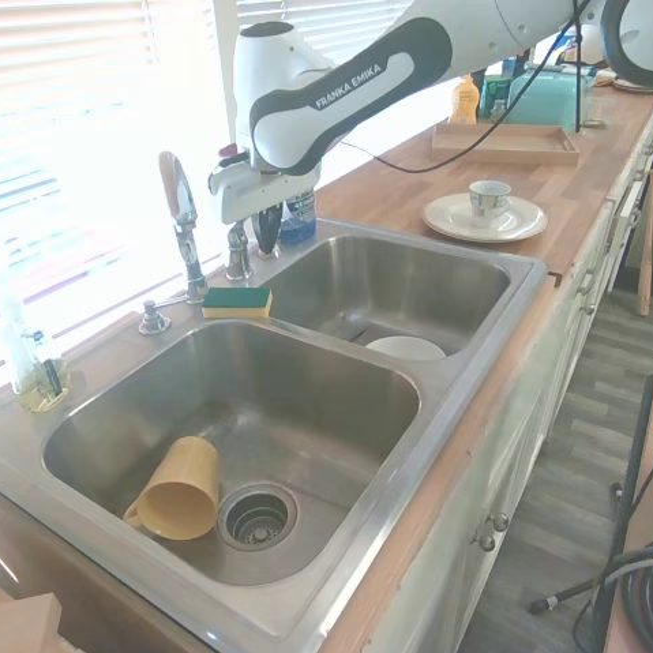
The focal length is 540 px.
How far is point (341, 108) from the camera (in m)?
0.578
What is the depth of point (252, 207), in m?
0.808
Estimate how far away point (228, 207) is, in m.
0.773
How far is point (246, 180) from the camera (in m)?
0.768
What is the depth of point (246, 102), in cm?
70.3
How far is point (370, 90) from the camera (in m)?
0.559
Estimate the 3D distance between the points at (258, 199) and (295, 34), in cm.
23.2
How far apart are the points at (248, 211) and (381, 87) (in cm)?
31.8
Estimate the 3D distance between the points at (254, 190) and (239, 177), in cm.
3.9
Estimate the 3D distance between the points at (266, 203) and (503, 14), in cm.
42.7
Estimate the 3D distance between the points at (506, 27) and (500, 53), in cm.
3.0
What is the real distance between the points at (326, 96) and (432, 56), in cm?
11.8
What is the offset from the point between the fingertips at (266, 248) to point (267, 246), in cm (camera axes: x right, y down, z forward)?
0.5, -0.2, -1.9
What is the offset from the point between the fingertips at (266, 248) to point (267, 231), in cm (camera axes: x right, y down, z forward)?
0.7, -2.3, -4.0
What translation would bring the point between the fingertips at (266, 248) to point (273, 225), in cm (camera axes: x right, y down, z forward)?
1.6, -3.2, -3.8
